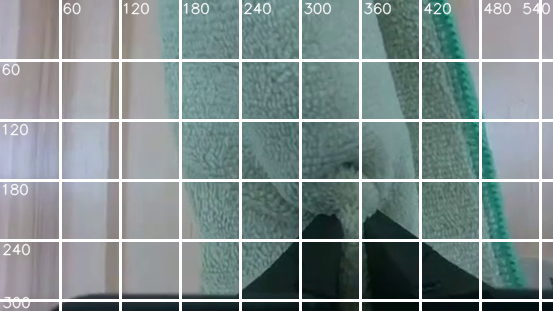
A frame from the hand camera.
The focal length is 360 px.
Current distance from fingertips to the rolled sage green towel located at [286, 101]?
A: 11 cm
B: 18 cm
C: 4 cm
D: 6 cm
C
